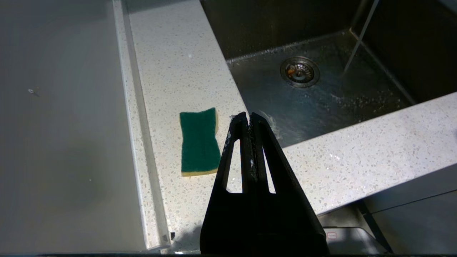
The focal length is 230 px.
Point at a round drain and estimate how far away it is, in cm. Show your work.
Location: (300, 74)
Opposite edges: (280, 71), (319, 71)
Size in pixels = 319 − 280 = 39 px
True size ≈ 11.9 cm
Distance from the camera = focal length × true size ÷ size in pixels = 230 × 11.9 ÷ 39 = 70.2 cm
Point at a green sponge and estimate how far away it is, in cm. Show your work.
Location: (200, 152)
Opposite edges: (182, 143), (216, 140)
Size in pixels = √((216 − 182)² + (143 − 140)²) = 34 px
True size ≈ 5.0 cm
Distance from the camera = focal length × true size ÷ size in pixels = 230 × 5.0 ÷ 34 = 33.8 cm
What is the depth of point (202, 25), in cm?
46.3
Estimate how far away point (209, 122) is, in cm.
35.3
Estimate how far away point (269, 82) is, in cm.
68.3
